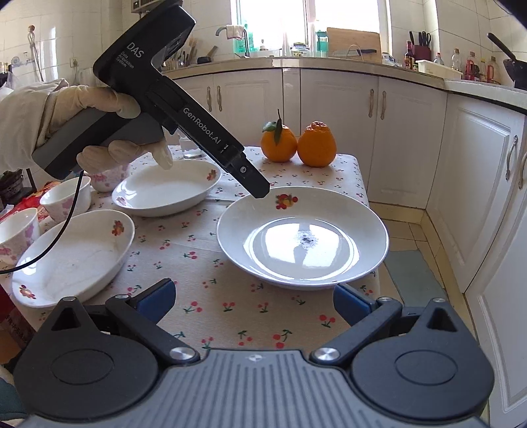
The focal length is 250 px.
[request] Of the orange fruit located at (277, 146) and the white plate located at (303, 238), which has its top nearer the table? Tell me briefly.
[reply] It's the white plate.
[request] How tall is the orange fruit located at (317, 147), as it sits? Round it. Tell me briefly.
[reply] It stands 3 inches high.
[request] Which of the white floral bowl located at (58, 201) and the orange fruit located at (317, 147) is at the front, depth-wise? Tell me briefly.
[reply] The white floral bowl is closer to the camera.
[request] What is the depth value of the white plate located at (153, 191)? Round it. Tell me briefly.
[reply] I'd estimate 16 inches.
